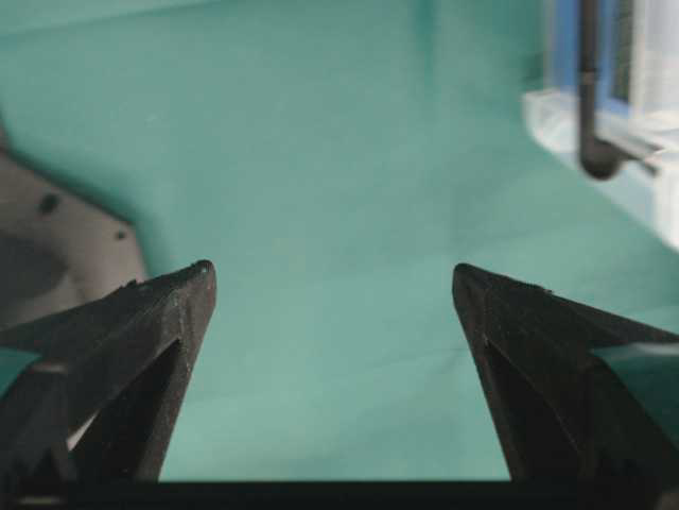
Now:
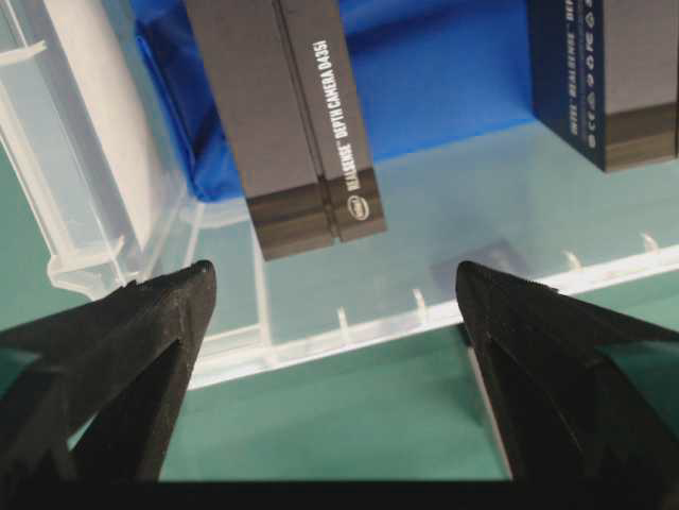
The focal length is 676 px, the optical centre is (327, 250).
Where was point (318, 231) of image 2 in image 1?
out of view
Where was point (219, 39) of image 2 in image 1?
out of view
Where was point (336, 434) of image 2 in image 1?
hidden
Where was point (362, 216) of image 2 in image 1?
out of view
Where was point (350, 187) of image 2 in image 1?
out of view
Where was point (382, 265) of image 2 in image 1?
out of view
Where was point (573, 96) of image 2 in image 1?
out of view
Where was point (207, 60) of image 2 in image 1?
out of view
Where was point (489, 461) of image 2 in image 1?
out of view
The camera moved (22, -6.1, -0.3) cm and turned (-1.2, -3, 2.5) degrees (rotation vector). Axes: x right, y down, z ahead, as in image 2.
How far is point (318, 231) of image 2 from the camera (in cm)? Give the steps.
Match in image 1: out of view, so can't triangulate
Depth by eye ≈ 28.5 cm
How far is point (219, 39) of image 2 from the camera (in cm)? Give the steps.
Match in image 1: out of view, so can't triangulate
Depth by eye ≈ 24.8 cm
